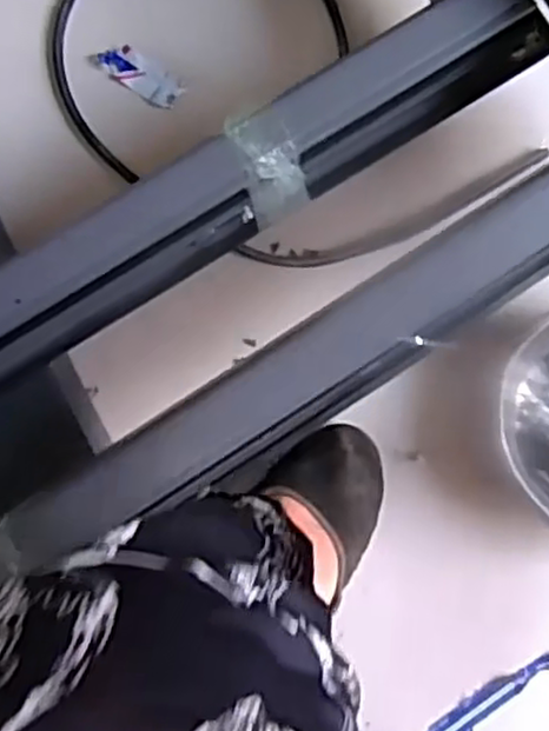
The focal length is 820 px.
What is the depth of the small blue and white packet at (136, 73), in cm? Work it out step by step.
Edge pixels: (94, 54), (173, 106)
True span: about 8.0 cm
Apparent span = sqrt((173 - 94)^2 + (106 - 54)^2) = 95 px
Depth = focal length * true span / apparent span = 820 * 8.0 / 95 = 69.1 cm
